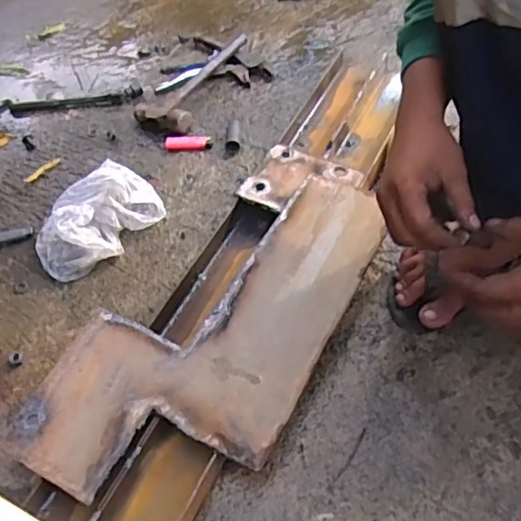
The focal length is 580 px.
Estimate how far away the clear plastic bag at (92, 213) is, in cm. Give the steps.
Endpoints: (42, 266), (144, 179)
Actual span ~ 19.2 cm
Apparent span = sqrt((144 - 42)**2 + (266 - 179)**2) = 134 px
Depth = focal length * actual span / apparent span = 580 * 19.2 / 134 = 83.1 cm
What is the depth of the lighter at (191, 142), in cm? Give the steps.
Endpoints: (164, 144), (212, 142)
Actual span ~ 8.0 cm
Apparent span = sqrt((212 - 164)**2 + (144 - 142)**2) = 48 px
Depth = focal length * actual span / apparent span = 580 * 8.0 / 48 = 96.7 cm
